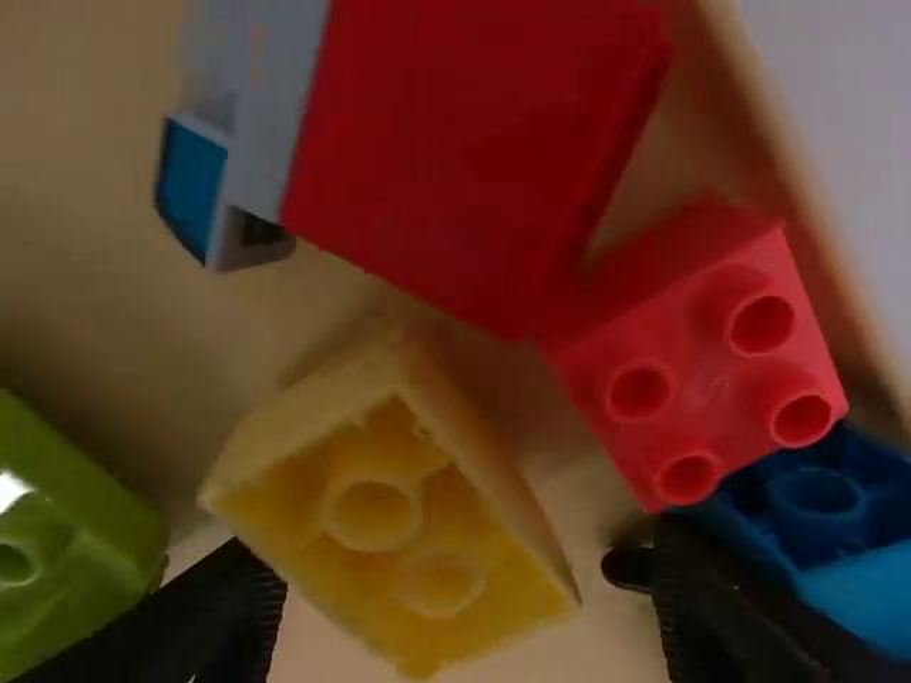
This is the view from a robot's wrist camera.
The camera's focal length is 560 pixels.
Prompt: Is the red block at (698, 356) small enough across to fit a 20 mm opening?
Response: No.

Prompt: How far off is the green block at (57, 539) from whoever took this picture? Report lengths in mm. No need to be exact. Leave out the unit.
Response: 81

